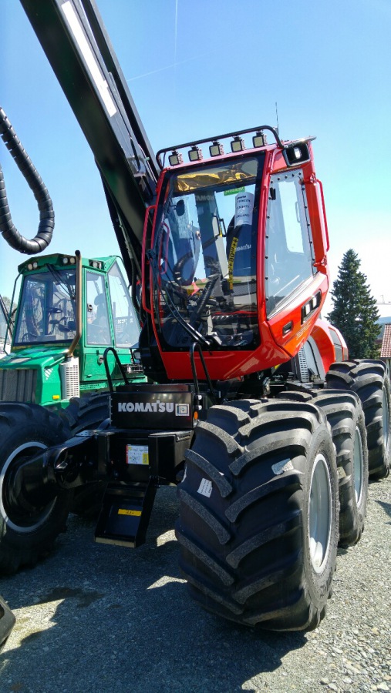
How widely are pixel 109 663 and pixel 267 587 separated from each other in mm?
943

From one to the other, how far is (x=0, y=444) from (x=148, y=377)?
5.23 ft

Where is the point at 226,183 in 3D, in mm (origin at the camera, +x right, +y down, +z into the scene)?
(247, -1308, 4203)

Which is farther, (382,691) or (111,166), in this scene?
(111,166)

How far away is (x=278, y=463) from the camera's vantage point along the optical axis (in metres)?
2.73

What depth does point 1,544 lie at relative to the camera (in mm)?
3645

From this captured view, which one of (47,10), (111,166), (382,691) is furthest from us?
(111,166)

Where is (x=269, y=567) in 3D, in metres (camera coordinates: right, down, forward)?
(0.36, 1.08, 2.56)

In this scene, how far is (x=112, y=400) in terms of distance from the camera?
4.12m

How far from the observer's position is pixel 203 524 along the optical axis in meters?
2.76

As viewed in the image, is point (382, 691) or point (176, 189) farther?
point (176, 189)

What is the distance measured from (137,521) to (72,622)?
71cm

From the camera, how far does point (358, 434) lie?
4695 mm

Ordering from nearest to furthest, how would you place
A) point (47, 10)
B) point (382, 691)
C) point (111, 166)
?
point (382, 691) < point (47, 10) < point (111, 166)

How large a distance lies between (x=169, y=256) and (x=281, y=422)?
196 centimetres

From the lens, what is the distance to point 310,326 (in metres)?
4.73

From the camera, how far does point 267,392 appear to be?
475 centimetres

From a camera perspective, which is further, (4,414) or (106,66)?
(106,66)

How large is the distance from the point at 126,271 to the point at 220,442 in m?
2.93

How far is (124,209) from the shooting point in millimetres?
4785

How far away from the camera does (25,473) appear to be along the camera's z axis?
3797mm

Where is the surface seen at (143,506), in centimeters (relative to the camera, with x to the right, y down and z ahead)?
(-36, 110, 360)

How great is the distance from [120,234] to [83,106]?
4.16 ft
